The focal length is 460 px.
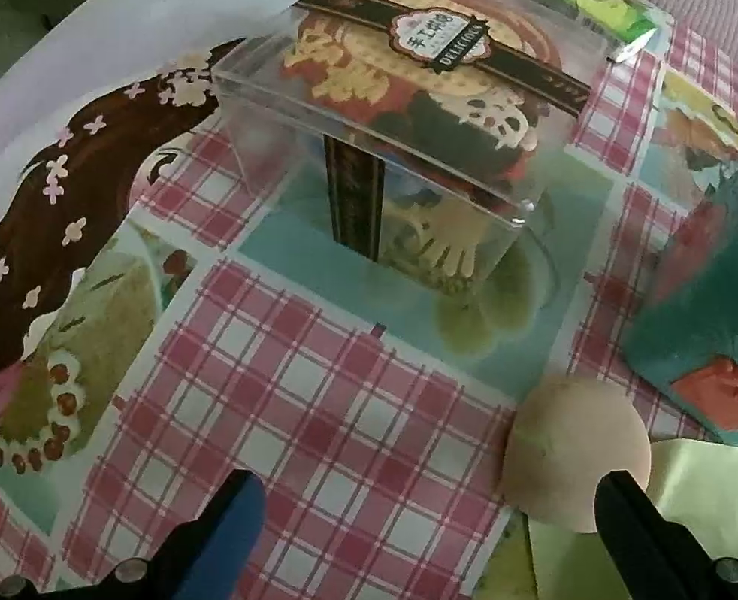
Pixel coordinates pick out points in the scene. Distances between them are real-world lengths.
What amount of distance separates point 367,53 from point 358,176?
0.036 metres

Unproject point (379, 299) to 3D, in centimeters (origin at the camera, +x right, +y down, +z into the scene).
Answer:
(0.4, 0.0, 15.6)

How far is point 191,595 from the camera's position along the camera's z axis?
0.067 meters

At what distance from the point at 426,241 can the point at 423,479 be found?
73 millimetres

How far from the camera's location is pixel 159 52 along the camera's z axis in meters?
0.194

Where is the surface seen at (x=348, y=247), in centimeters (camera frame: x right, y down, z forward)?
(-0.7, -1.8, 16.3)

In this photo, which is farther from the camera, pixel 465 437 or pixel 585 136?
pixel 585 136

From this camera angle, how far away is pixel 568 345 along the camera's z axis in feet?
0.499

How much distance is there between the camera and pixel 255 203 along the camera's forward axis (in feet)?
0.554

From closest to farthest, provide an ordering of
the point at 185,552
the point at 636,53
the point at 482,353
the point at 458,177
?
the point at 185,552 < the point at 458,177 < the point at 482,353 < the point at 636,53

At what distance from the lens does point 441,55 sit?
11.7 centimetres

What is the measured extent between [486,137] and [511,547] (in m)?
0.122

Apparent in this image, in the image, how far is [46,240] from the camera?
159mm

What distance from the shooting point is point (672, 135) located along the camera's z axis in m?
0.196

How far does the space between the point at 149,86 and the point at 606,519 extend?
240 mm

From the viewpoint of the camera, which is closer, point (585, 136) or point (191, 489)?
point (191, 489)

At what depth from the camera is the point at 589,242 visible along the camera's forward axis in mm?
170

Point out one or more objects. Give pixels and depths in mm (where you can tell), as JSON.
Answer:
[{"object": "checked printed sheet", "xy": [317, 399], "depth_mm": 142}, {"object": "beige ball", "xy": [573, 459], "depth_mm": 121}, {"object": "clear lidded box", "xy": [400, 121]}]
